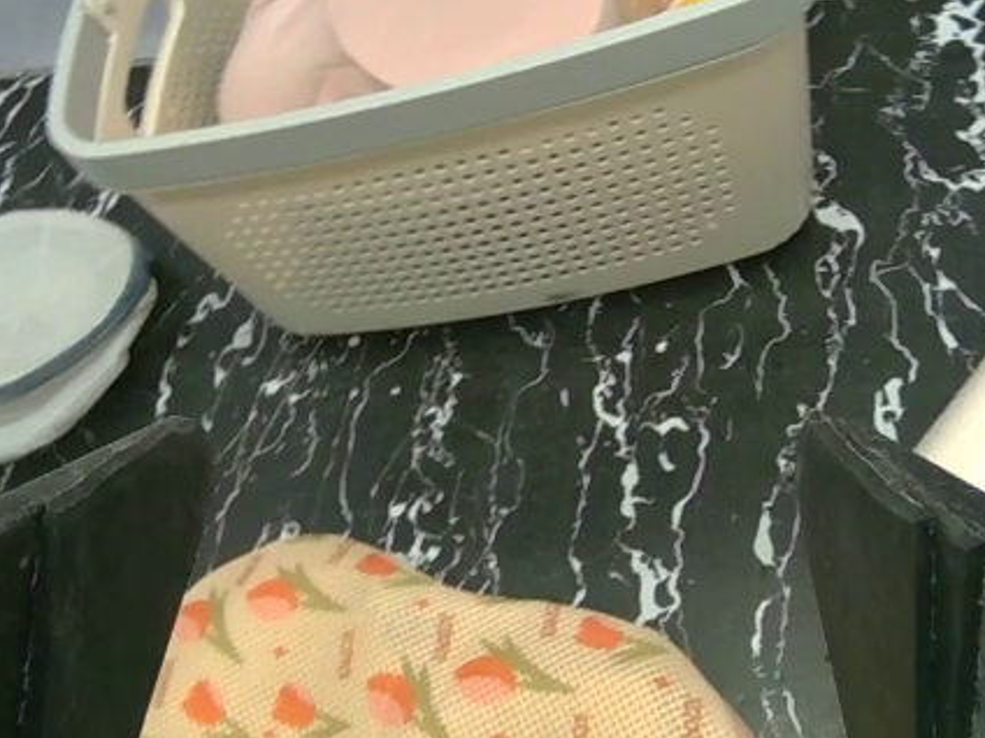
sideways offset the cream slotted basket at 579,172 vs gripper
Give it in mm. right 24 mm
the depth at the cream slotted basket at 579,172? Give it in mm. 468 mm
